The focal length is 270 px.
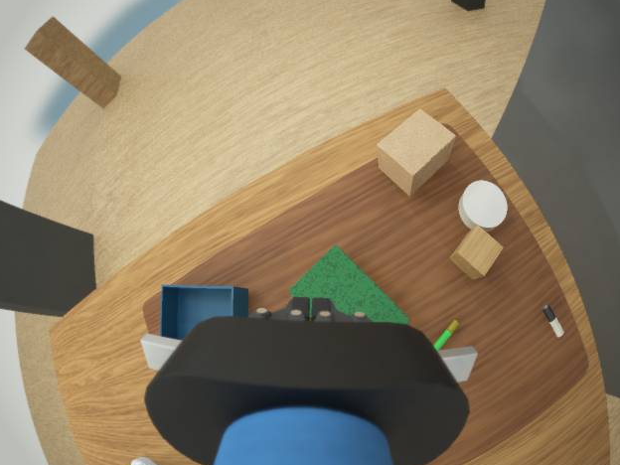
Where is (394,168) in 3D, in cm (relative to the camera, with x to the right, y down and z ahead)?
(9.3, -7.0, 27.5)

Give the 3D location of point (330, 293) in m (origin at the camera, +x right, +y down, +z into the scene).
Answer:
(0.020, 0.062, 0.262)

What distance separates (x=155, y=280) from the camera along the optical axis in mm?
379

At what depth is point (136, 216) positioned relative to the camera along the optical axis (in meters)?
1.309

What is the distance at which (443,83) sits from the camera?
3.227 ft

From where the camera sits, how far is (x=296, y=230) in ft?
1.079

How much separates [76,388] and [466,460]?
80.6 centimetres

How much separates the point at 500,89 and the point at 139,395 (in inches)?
64.27

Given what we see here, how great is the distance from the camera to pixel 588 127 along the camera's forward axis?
248mm

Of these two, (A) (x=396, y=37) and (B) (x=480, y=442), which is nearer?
(B) (x=480, y=442)

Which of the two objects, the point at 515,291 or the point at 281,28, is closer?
the point at 515,291

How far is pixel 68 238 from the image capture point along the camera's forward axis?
1.196 m

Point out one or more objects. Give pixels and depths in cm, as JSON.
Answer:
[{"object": "tray", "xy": [198, 306], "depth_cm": 33.8}, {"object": "cylinder", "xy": [482, 206], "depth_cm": 25.0}, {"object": "sponge", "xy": [347, 288], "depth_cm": 25.8}, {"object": "block", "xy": [476, 252], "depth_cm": 22.7}, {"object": "battery", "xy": [552, 320], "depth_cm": 20.0}, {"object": "box", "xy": [414, 151], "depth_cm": 25.4}]

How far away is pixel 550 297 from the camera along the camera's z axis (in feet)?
0.705

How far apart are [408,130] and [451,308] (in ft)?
0.657

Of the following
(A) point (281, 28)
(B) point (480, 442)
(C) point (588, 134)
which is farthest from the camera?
(A) point (281, 28)

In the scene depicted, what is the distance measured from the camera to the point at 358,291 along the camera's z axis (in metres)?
0.254

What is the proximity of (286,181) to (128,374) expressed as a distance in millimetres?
439
